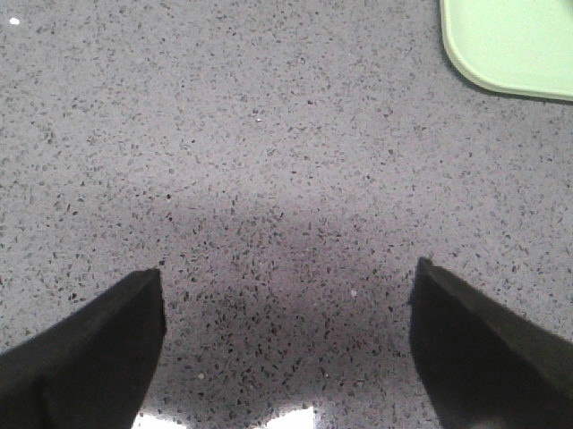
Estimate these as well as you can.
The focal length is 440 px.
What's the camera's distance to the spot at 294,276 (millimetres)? I'd say 215 millimetres.
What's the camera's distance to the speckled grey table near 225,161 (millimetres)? I'd say 228 millimetres.
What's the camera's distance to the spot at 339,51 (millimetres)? I'd say 260 millimetres.
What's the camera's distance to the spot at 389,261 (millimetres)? I'd say 224 millimetres.
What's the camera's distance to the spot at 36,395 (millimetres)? I'd say 63 millimetres.
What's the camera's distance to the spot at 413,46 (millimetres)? I'd say 269 millimetres.
